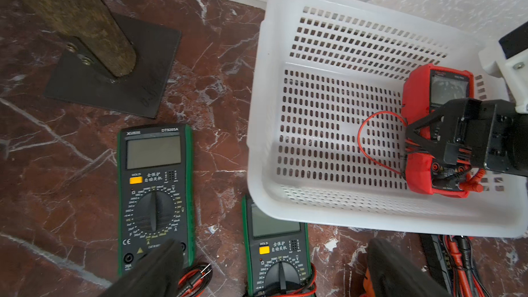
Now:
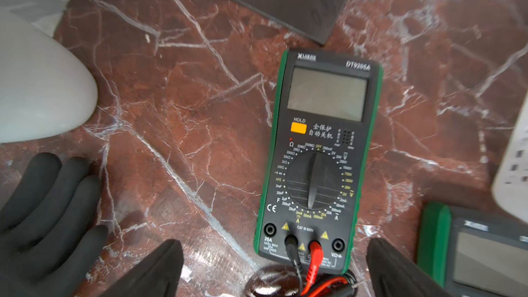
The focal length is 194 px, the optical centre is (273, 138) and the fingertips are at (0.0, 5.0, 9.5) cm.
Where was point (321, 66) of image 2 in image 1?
[146, 136]
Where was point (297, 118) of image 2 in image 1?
[134, 174]
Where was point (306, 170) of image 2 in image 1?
[148, 206]
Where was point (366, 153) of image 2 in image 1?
[188, 181]
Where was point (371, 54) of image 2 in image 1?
[189, 116]
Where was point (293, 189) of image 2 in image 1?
[140, 222]
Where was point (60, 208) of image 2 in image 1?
out of view
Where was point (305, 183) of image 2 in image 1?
[148, 215]
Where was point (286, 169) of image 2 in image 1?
[133, 210]
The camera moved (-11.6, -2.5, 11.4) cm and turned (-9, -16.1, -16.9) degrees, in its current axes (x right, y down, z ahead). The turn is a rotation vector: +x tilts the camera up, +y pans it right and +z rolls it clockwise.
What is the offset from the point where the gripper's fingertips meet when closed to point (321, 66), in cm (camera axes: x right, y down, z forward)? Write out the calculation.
Same point in image 1: (146, 136)
Lens distortion: small
With the camera's turn undone = (146, 136) rotated by (9, 16.1, 16.9) degrees = (220, 82)
Shift in x = 220 − 321 = -101 px
Pixels from centre = 220 − 273 = -53 px
Depth = (focal length × move right − pixels from centre × move ahead) / shift = (194 × (-11.6) − (-53) × 11.4) / (-101) = (-2250.4 − (-604.2)) / (-101) = -1646.2 / (-101) = 16.3 cm
Right of the camera ≈ 4.0 cm
Down from the camera ≈ -5.7 cm
Offset = (right, down, depth) − fingertips = (4.0, -5.7, 16.3) − (0.0, 5.0, 9.5) = (4.0, -10.7, 6.8) cm
Between the fingers? no
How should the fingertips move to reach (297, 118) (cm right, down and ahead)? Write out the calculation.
Same point in image 1: (134, 174)
Lens distortion: small
With the camera's turn undone = (134, 174) rotated by (9, 16.1, 16.9) degrees = (204, 112)
Shift in x = 204 − 297 = -93 px
Pixels from centre = 204 − 273 = -69 px
Depth = (focal length × move right − pixels from centre × move ahead) / shift = (194 × (-11.6) − (-69) × 11.4) / (-93) = (-2250.4 − (-786.6)) / (-93) = -1463.8 / (-93) = 15.7 cm
Right of the camera = (x − centre x) × depth / focal length = (297 − 273) × 15.7 / 194 = 1.9 cm
Down from the camera = (y − centre y) × depth / focal length = (118 − 138) × 15.7 / 194 = -1.6 cm
Offset = (right, down, depth) − fingertips = (1.9, -1.6, 15.7) − (0.0, 5.0, 9.5) = (1.9, -6.6, 6.2) cm
Between the fingers? no
